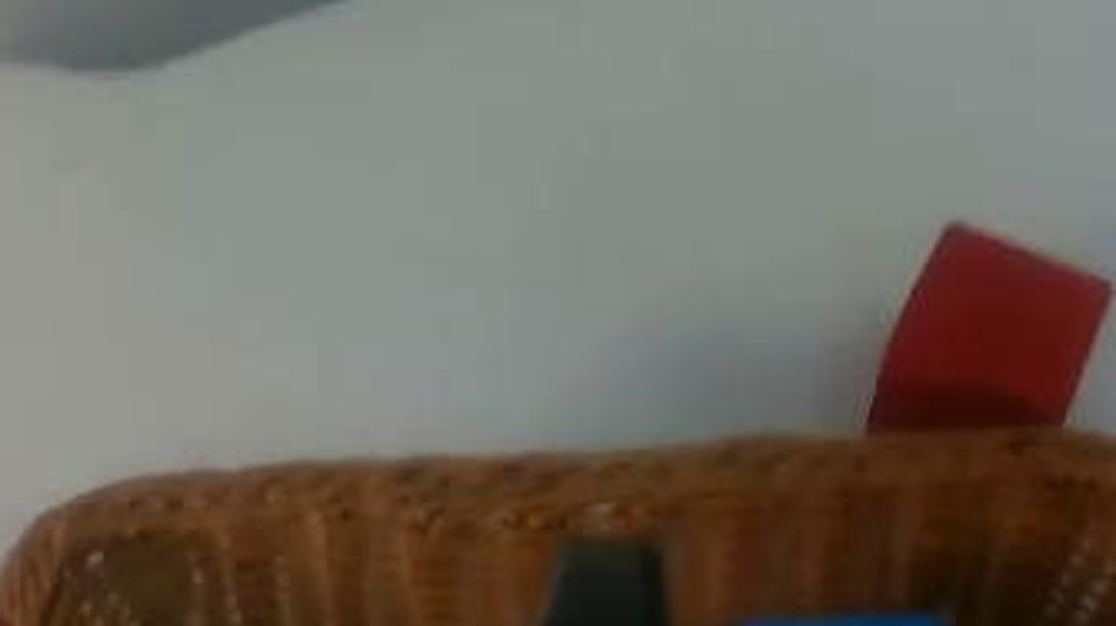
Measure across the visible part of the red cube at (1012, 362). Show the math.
Actual size ≈ 4.9 cm
Edge pixels: (898, 319), (1079, 388)
Size in pixels = √((1079 - 898)² + (388 - 319)²) = 194 px
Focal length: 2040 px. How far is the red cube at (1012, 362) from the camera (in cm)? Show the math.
Distance from the camera = focal length × actual size / size in pixels = 2040 × 4.9 / 194 = 51.5 cm
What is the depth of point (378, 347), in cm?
59.8
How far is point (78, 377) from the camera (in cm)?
58.8
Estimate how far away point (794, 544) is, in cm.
50.2
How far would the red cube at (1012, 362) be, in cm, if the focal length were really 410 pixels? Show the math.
Distance from the camera = focal length × actual size / size in pixels = 410 × 4.9 / 194 = 10.4 cm
